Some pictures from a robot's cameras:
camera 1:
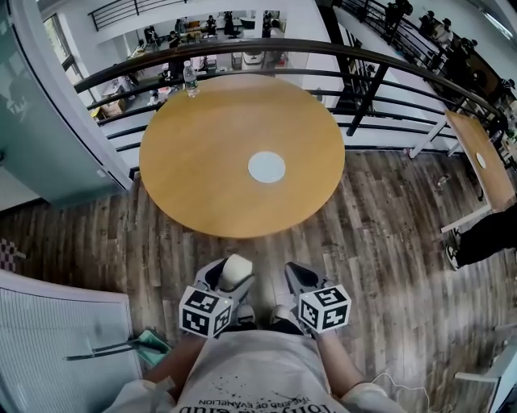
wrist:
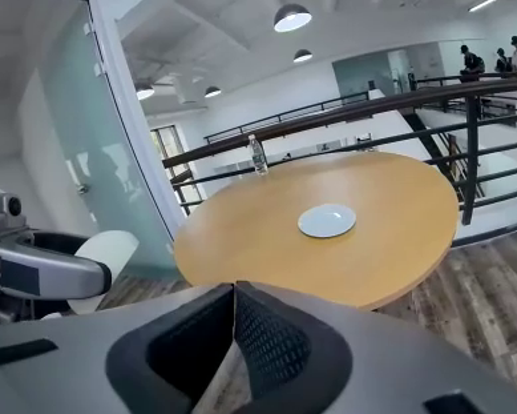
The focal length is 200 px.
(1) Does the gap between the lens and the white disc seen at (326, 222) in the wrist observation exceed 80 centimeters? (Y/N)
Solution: N
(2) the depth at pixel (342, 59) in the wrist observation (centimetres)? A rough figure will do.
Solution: Estimated at 532 centimeters.
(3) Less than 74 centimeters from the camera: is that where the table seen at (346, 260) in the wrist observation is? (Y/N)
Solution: Y
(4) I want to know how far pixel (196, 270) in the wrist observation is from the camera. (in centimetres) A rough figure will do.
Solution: Around 51 centimeters.
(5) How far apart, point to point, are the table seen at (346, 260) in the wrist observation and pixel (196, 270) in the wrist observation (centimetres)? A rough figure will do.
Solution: My estimate is 37 centimeters.
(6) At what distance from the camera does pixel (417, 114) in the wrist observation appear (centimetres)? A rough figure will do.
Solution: Close to 497 centimeters.
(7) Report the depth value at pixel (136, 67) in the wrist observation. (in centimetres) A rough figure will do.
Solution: Roughly 356 centimeters.
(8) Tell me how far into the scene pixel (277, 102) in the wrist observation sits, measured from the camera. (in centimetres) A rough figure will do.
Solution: 622 centimeters from the camera.
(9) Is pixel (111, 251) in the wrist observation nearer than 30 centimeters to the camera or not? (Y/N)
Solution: Y
